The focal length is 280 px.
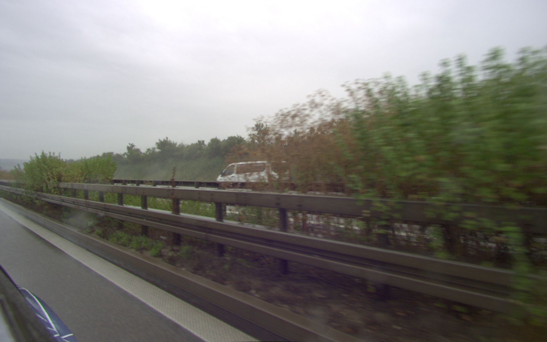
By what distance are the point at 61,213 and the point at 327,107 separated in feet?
33.4

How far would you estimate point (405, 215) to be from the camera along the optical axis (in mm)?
2485

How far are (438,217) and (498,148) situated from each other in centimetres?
66

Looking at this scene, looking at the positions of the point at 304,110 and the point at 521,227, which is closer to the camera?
the point at 521,227

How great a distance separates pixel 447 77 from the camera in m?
2.38

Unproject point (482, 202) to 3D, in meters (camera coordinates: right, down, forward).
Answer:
(1.53, 0.22, 2.04)

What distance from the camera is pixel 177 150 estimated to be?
52.1 m

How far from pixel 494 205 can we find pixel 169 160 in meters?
57.0

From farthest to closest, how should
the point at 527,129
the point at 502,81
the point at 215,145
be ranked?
the point at 215,145, the point at 502,81, the point at 527,129

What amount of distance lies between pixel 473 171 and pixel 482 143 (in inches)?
8.9

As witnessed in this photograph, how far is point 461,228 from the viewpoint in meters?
2.22

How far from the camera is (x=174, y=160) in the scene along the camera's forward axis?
54.6 metres

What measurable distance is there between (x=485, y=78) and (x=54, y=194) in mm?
12633

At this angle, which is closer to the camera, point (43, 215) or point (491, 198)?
point (491, 198)

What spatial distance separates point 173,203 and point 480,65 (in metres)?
7.54

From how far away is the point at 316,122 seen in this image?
14.2 feet

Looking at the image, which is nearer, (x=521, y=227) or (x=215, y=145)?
(x=521, y=227)

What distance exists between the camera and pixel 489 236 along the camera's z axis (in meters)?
2.10

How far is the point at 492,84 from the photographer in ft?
7.21

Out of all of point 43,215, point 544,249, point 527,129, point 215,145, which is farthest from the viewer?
point 215,145

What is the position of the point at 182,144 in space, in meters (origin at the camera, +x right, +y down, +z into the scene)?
(-17.44, -4.95, 57.01)

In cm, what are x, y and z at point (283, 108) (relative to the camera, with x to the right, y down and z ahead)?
(22, -89, 426)

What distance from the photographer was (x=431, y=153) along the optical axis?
7.50 feet
